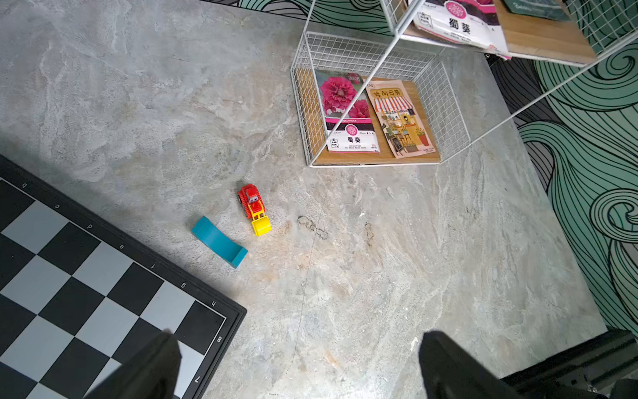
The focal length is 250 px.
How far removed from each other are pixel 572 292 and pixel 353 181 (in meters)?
0.552

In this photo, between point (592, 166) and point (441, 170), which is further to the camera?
point (592, 166)

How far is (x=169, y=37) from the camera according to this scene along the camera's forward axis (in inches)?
16.61

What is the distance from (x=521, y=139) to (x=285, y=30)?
73.3cm

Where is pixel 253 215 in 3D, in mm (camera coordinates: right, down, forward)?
(-97, 22, 365)

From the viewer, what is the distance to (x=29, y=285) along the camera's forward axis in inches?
9.17

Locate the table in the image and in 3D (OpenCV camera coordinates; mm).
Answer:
(138,106), at (-275, -133, 365)

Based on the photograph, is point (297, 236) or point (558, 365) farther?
point (558, 365)

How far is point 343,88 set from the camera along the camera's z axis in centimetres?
53.0

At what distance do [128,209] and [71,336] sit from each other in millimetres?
144

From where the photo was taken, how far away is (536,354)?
0.504 m

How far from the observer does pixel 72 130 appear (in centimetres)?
32.1

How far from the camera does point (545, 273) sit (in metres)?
0.587

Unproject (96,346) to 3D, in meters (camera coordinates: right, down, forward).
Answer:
(-0.226, 0.139, 0.239)

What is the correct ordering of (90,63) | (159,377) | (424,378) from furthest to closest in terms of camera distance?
1. (90,63)
2. (424,378)
3. (159,377)

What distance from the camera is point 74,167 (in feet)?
1.013

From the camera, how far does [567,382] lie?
49.5cm

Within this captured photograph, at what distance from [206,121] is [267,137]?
10.0cm
